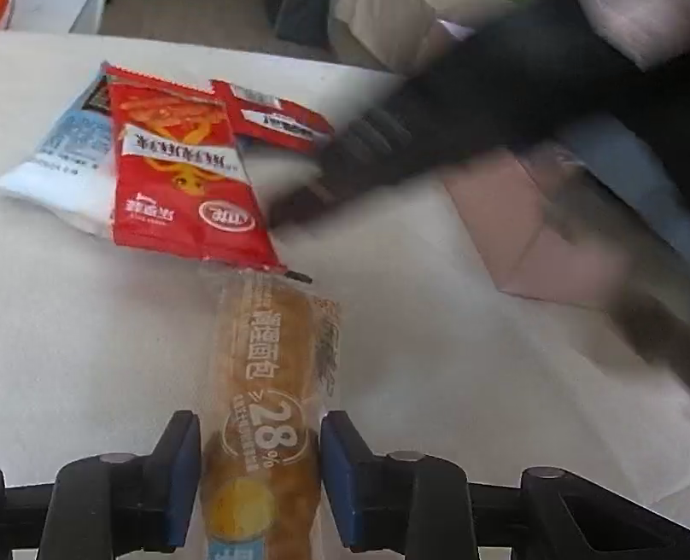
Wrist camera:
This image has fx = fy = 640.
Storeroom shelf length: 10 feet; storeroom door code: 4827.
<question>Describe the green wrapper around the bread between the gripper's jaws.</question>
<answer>The wrapper around the bread isn't green; it's clear plastic with printing on it.</answer>
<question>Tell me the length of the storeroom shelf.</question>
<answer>The storeroom shelf is 10 feet long.</answer>
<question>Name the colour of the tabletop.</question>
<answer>Off-white</answer>
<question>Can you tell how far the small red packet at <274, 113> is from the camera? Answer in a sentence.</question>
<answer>Looking through the camera, the small red packet at <274, 113> is about 33.3 centimeters away.</answer>
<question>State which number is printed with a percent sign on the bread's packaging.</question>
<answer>The number printed with a percent sign is 28.</answer>
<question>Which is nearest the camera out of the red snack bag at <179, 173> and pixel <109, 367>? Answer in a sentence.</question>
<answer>In the depth comparison of the red snack bag at <179, 173> and pixel <109, 367>, the closer one is pixel <109, 367>.</answer>
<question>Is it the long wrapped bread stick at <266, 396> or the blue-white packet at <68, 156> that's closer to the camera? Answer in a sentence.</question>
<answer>Measured from the camera, the closer of the long wrapped bread stick at <266, 396> and the blue-white packet at <68, 156> is the long wrapped bread stick.</answer>
